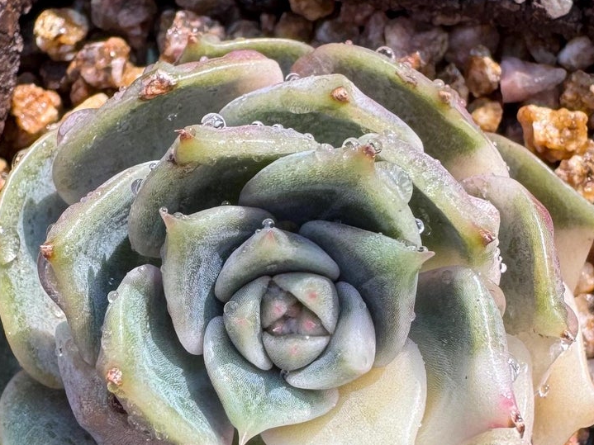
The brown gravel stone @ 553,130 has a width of 7 mm.
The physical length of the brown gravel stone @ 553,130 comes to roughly 12 mm.
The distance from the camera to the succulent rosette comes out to 181 mm.
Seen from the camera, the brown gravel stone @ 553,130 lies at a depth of 230 mm.
